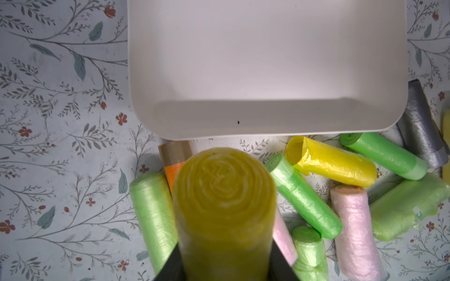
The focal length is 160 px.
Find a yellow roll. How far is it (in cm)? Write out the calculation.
Position in the image: (313, 156)
Edges: (326, 176), (336, 147)
Apparent size = √((336 − 326)² + (176 − 147)²) = 31 px
Physical size ≈ 4.5 cm
Distance = focal length × physical size ÷ apparent size = 160 × 4.5 ÷ 31 = 23.2 cm
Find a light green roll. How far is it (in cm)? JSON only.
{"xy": [368, 143], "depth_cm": 25.5}
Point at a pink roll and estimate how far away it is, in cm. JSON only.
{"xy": [360, 264], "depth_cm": 24.3}
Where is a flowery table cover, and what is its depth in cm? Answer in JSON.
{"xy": [77, 145], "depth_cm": 23.0}
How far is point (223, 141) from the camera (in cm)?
25.9
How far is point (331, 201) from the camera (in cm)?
28.7
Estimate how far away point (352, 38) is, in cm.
27.4
